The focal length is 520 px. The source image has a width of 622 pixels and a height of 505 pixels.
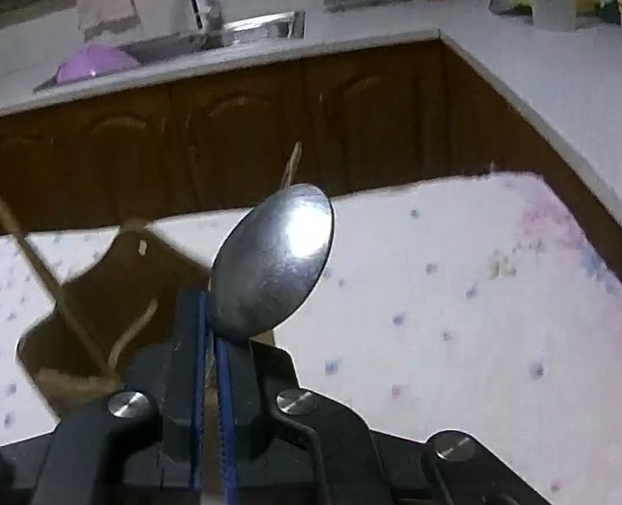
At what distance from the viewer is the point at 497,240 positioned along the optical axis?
0.52 metres

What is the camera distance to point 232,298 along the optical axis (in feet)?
0.35

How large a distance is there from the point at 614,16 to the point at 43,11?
1.91 m

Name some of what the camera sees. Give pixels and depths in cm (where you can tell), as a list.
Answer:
- dotted white tablecloth (485, 348): 41.3 cm
- metal spoon (276, 264): 10.4 cm
- white counter (610, 114): 61.2 cm
- wooden utensil holder (100, 314): 32.6 cm
- sink (242, 30)

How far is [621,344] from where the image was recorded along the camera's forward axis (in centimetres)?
37.9

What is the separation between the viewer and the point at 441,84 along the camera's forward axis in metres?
1.25

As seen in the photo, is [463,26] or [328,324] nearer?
[328,324]

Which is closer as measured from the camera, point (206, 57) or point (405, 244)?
point (405, 244)

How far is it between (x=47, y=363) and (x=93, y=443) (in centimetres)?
26.6

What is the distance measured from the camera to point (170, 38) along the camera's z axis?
159.1cm

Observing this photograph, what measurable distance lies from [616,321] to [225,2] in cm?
161.8

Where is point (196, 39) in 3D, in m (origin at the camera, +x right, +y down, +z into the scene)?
(-0.355, -0.683, 1.530)

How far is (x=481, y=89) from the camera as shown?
93.8 centimetres

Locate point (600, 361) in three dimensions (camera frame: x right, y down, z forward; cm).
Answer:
(24.1, 9.7, 37.1)

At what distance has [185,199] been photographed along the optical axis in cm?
143.7

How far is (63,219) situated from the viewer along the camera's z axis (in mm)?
1481

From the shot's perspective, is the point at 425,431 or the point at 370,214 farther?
the point at 370,214

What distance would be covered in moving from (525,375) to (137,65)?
1345mm
